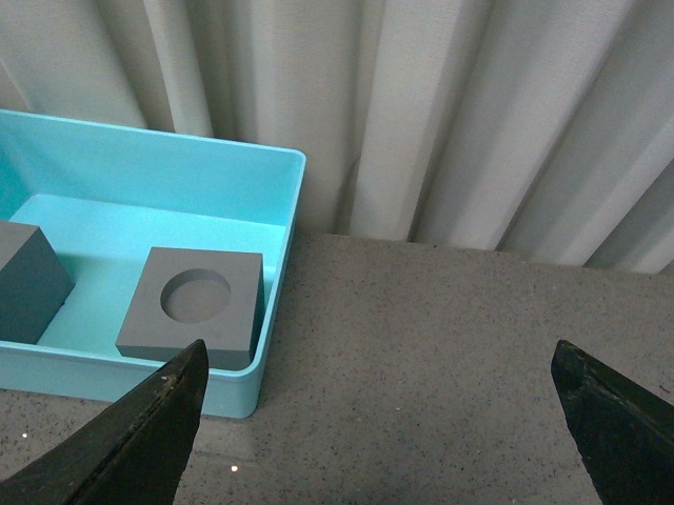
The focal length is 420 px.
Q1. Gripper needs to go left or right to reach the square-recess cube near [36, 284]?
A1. Left.

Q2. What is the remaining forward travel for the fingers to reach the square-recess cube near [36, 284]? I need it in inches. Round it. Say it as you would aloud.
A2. Eight inches.

